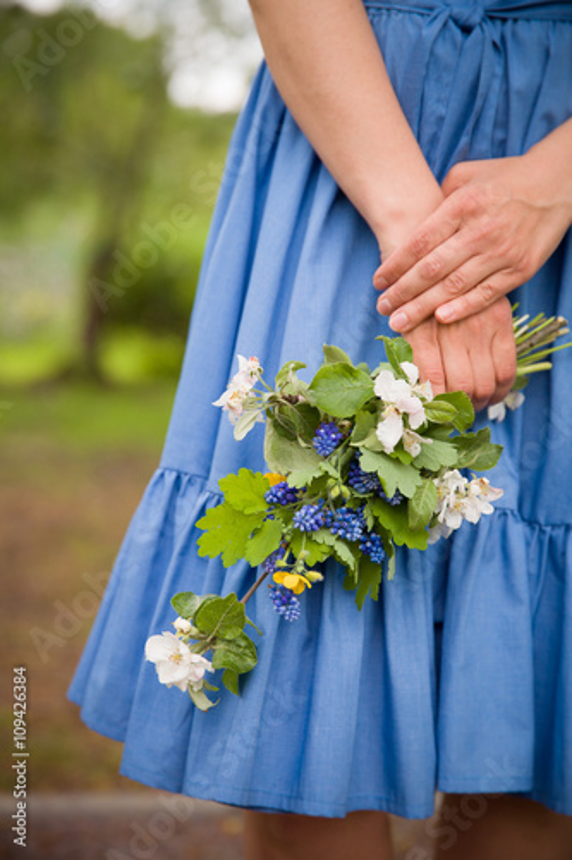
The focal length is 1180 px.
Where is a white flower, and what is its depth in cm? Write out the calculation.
Position in the image: (401, 405)
Opposite edges: (390, 453), (407, 362)
Size in the image = sqrt((407 - 390)^2 + (453 - 362)^2) = 93 px
True size: about 6.0 cm
Depth = focal length * true size / size in the image = 1180 * 6.0 / 93 = 76.1 cm
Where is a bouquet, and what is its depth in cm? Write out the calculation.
Position in the image: (332, 491)
Opposite edges: (150, 659), (541, 315)
Size in the image = sqrt((541 - 150)^2 + (659 - 315)^2) = 521 px
True size: about 35.1 cm
Depth = focal length * true size / size in the image = 1180 * 35.1 / 521 = 79.5 cm
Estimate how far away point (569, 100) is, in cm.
90.1
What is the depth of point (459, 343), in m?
0.836
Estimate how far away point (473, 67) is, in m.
0.888
